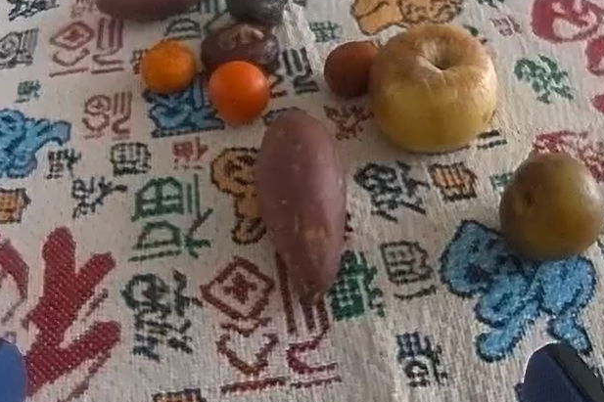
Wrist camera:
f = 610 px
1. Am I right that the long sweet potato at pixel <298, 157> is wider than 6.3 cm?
No.
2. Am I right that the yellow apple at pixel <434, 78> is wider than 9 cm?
No.
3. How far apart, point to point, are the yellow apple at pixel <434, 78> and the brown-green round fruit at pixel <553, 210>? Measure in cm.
About 8.1 cm.
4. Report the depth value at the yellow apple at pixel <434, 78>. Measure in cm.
About 26.8 cm.
